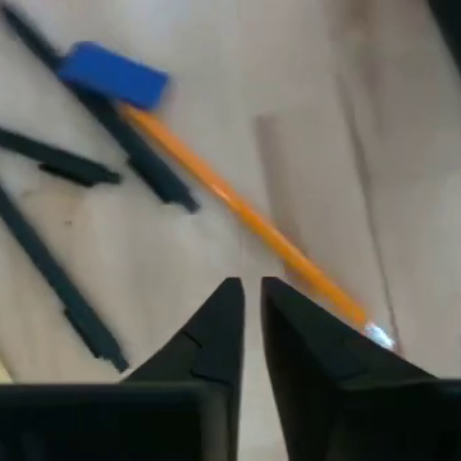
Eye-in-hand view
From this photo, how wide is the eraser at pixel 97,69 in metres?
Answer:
~0.021 m
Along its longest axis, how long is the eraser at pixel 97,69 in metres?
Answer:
~0.049 m
